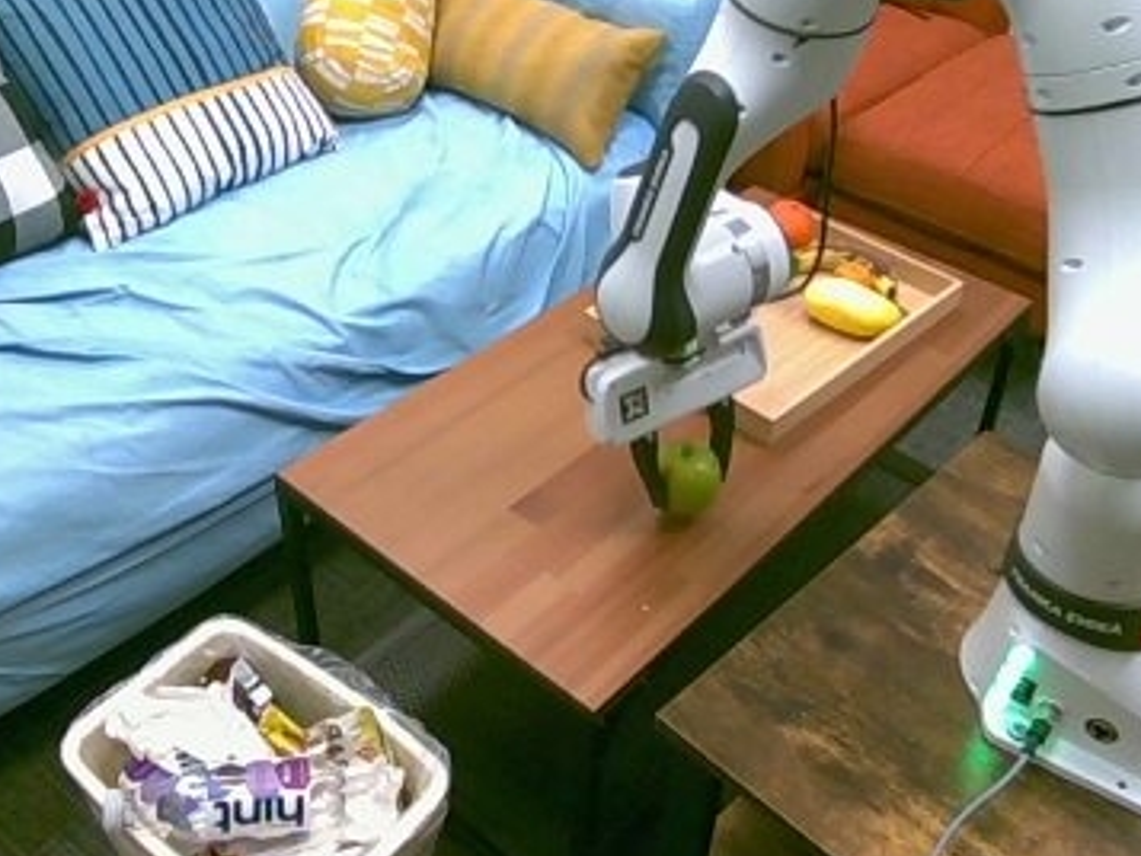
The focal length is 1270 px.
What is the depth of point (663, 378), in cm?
120.5
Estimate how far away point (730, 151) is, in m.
0.94
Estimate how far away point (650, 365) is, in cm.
118.9
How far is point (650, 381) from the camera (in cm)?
119.8
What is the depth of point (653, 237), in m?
1.00
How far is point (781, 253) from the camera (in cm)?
108.1
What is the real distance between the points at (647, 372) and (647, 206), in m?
0.23
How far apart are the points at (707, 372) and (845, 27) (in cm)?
41.6
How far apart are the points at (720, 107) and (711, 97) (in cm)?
1.1
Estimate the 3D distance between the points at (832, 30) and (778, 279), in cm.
25.3
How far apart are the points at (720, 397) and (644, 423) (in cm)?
9.7
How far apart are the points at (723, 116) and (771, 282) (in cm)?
20.3
